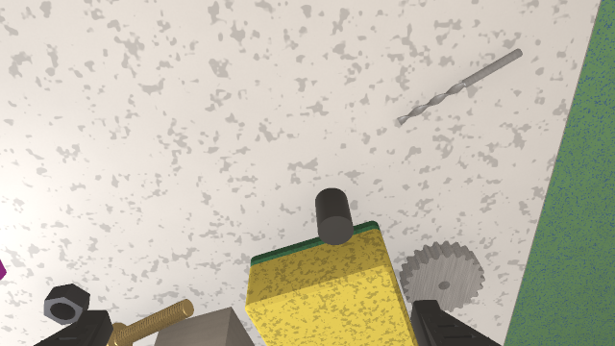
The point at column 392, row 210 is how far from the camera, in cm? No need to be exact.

Its depth is about 21 centimeters.

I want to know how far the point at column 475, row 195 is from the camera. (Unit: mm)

206 millimeters from the camera.

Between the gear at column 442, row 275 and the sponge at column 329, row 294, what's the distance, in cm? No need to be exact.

~7 centimeters

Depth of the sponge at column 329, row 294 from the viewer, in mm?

It's about 186 millimeters away.

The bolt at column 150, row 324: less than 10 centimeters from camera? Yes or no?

No.

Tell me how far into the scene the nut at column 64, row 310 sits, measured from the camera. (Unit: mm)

228 millimeters.

